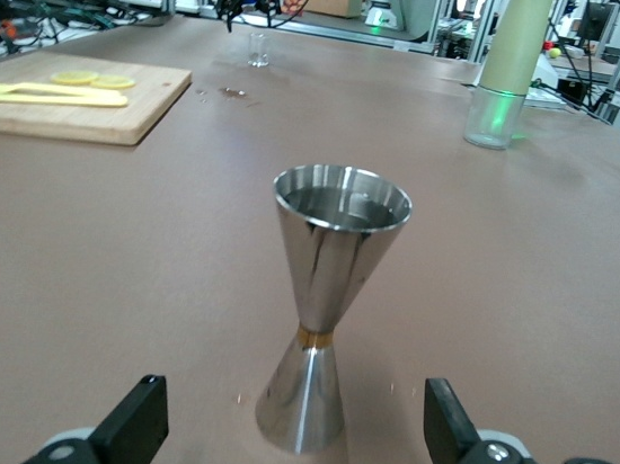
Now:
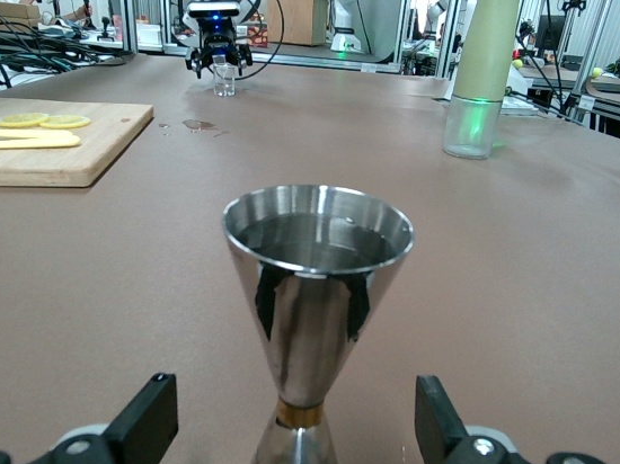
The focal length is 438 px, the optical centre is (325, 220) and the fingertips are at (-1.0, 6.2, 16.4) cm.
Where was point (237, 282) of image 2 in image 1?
[276, 235]
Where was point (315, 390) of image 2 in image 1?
[328, 320]
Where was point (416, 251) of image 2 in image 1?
[427, 231]
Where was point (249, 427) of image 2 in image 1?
[270, 353]
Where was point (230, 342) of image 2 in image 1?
[256, 290]
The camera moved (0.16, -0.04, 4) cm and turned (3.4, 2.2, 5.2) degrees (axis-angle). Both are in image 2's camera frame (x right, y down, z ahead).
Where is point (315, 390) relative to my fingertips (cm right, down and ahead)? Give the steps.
In image 1: (328, 320)
Lens distortion: small
Corrected for the turn = (328, 320) rotated by (-3.4, -2.2, -5.2) degrees = (321, 348)
Shift in y = 348 - 390 = -42 px
Pixels from centre = 348 - 220 = 128 px
Depth = (focal length * move down - pixels from centre * move ahead) / shift = (438 * (-0.04) - 128 * 4) / (-42) = (-17.52 - 512) / (-42) = -529.52 / (-42) = 12.6 cm
Right of the camera = (x - centre x) * depth / focal length = (315 - 325) * 12.6 / 438 = -0.3 cm
Down from the camera = (y - centre y) * depth / focal length = (390 - 220) * 12.6 / 438 = 4.9 cm
From the fingertips = (right, down, depth) - fingertips = (-0.3, 4.9, 12.6) - (-1.0, 6.2, 16.4) = (0.7, -1.3, -3.8) cm
Would the fingertips close on that exact spot? maybe
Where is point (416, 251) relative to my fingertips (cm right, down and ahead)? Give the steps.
In image 1: (427, 231)
Lens distortion: small
Corrected for the turn = (427, 231) rotated by (-3.4, -2.2, -5.2) degrees = (411, 248)
Shift in x = 411 - 416 = -5 px, too small to triangulate
Depth ~ 35.3 cm
Right of the camera = (x - centre x) * depth / focal length = (416 - 325) * 35.3 / 438 = 7.3 cm
Down from the camera = (y - centre y) * depth / focal length = (251 - 220) * 35.3 / 438 = 2.5 cm
From the fingertips = (right, down, depth) - fingertips = (7.3, 2.5, 35.3) - (-1.0, 6.2, 16.4) = (8.3, -3.7, 18.9) cm
Would the fingertips close on that exact spot? no
